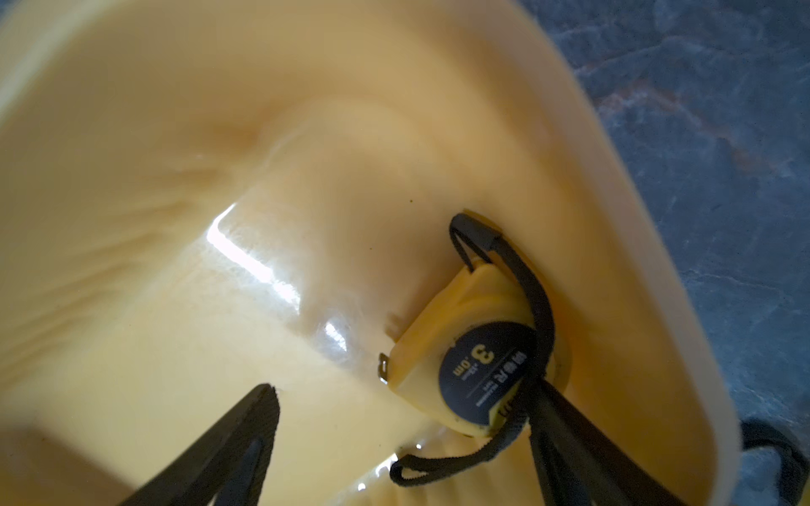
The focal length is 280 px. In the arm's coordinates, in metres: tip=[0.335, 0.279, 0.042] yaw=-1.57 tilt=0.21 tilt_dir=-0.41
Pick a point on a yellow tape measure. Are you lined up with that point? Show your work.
Yellow tape measure: pixel (478, 372)
Where the gripper would land: (400, 397)
Error right in the picture ≈ 0.025 m
Error up in the picture ≈ 0.012 m
Picture right, in the arm's axes = (cos(yaw), sin(yaw)) = (cos(-1.57), sin(-1.57)) = (0.001, -1.000)
Picture up, in the arm's axes = (-sin(yaw), cos(yaw)) = (1.000, 0.001)
Move = error right * picture right + error up * picture up = 0.025 * (0.001, -1.000) + 0.012 * (1.000, 0.001) = (0.012, -0.025) m
New position = tip + move = (0.335, 0.279) + (0.012, -0.025) = (0.347, 0.254) m
Distance to move = sqrt(0.012^2 + (-0.025)^2) = 0.028 m
Lined up (within 0.02 m)? 0.028 >= 0.02, so no
